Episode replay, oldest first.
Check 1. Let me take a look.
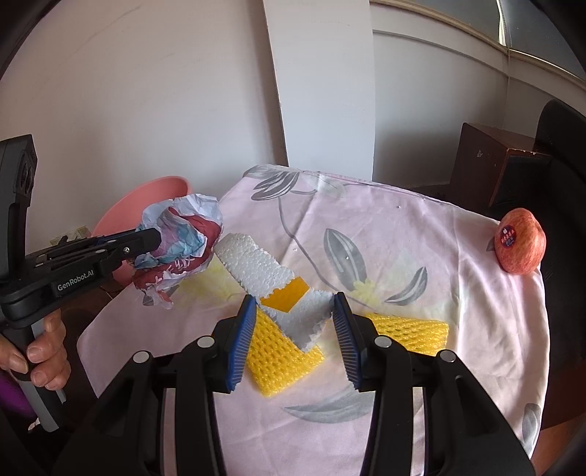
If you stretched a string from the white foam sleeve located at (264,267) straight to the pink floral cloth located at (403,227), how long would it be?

Approximately 20.7 cm

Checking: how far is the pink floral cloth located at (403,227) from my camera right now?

Approximately 26.4 cm

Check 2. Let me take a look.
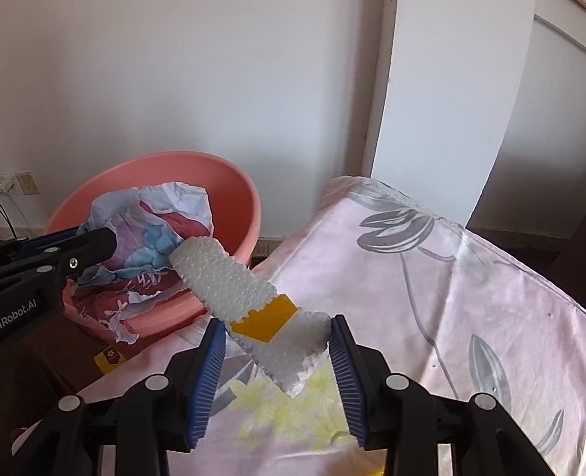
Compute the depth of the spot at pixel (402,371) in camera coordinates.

Approximately 19.6 cm

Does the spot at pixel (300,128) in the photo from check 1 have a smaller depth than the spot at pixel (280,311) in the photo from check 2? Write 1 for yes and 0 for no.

0

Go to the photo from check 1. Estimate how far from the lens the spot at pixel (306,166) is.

Approximately 65.0 cm

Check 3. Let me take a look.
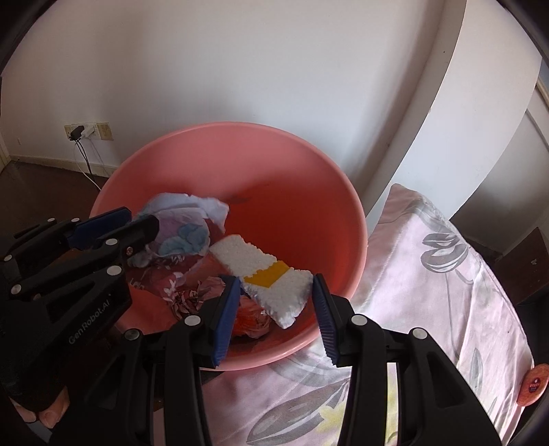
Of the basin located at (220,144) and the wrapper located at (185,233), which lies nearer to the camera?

The wrapper

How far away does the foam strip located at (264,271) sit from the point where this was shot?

Approximately 12.2 cm

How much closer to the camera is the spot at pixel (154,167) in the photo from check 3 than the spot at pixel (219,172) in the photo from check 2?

12.8 cm

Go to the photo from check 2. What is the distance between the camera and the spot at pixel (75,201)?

Approximately 27.1 cm

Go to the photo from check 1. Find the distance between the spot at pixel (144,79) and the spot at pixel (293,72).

Approximately 46.3 cm

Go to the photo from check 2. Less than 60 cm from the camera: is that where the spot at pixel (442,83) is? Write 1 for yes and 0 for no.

1

